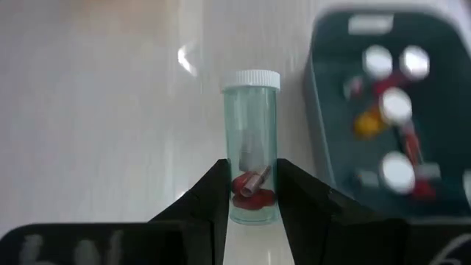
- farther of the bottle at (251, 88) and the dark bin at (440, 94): The dark bin.
